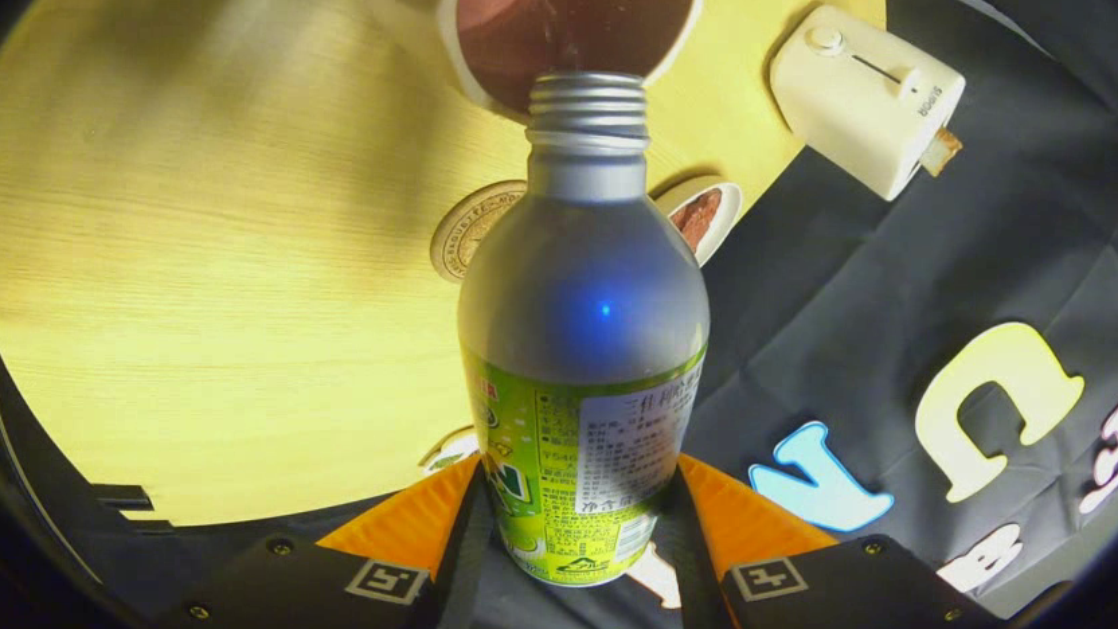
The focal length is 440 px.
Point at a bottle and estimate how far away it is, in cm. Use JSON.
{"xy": [582, 293], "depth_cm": 8.2}
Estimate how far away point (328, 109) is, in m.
0.18
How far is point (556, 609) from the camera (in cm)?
73.1
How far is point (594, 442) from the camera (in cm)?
9.3
